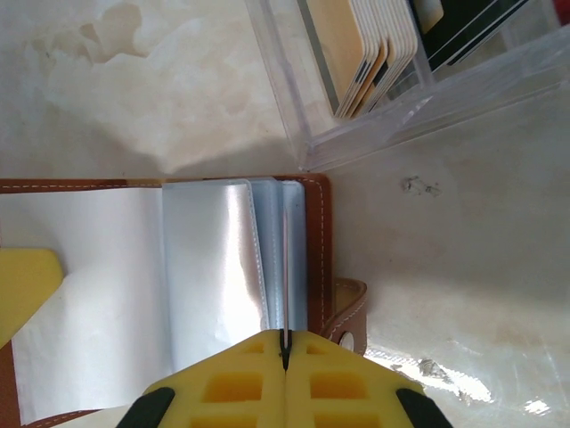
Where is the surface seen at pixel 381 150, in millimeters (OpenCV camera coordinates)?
(37, -26, 134)

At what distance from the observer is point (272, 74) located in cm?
14.6

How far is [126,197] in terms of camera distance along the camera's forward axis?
0.143 meters

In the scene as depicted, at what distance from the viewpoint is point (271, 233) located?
5.07 inches

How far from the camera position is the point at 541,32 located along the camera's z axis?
0.371ft

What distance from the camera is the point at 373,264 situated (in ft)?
0.457

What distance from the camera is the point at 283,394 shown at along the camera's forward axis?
2.41 inches

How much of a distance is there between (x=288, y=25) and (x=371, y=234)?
9.1cm

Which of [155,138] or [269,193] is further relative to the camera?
[155,138]

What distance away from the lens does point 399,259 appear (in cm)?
13.5

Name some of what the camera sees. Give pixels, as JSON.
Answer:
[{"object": "clear stand", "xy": [401, 116]}]

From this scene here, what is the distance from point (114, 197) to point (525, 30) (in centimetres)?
16.1

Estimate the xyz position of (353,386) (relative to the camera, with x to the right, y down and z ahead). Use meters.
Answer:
(0.014, 0.034, 0.070)

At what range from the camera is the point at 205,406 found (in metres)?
0.058

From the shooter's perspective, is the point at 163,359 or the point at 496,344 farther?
the point at 163,359

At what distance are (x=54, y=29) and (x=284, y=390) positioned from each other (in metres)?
0.219
